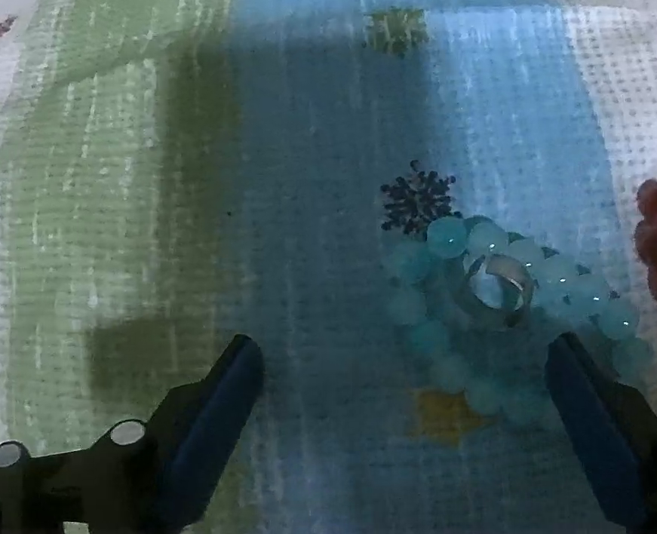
So how far away from us is the spot at (38, 225) in this picture?
1) 14 cm
2) 10 cm
1
Give the depth of the spot at (436, 279) relative to the camera.
1) 12 cm
2) 7 cm
1
I need to know: is the spot at (579, 392) nearer the camera than the spot at (211, 159) is?
1) Yes
2) No
1
How far back from the lens is the spot at (523, 451)?
1) 11 cm
2) 23 cm
1
Estimate the distance from the camera to the spot at (32, 352).
1) 3 cm
2) 27 cm
3) 6 cm
4) 13 cm
4
